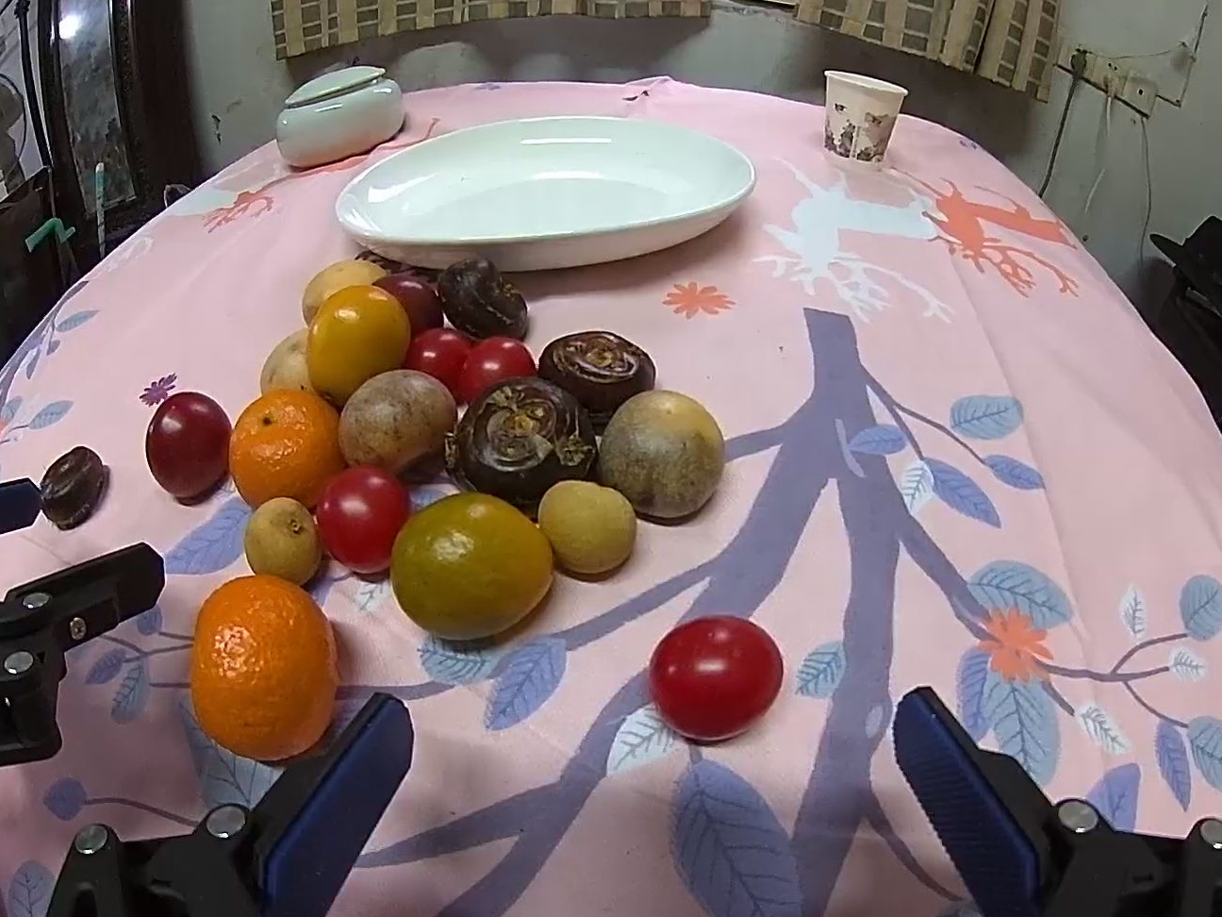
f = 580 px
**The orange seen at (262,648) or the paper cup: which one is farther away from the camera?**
The paper cup.

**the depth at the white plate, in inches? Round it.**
13 inches.

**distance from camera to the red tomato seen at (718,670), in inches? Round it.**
5 inches.

